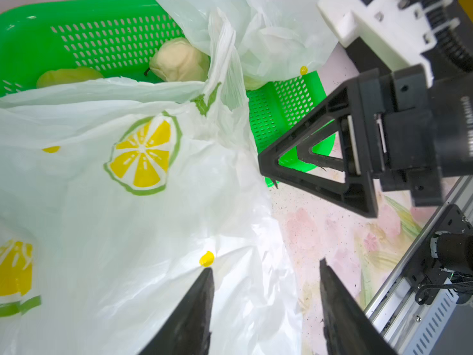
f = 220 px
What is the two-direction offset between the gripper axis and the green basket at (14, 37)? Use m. left by 0.273 metres, up by 0.092 metres
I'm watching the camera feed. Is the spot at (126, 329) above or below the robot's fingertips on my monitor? below
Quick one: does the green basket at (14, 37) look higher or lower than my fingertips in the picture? higher
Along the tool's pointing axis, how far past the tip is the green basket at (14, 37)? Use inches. 7.9 inches
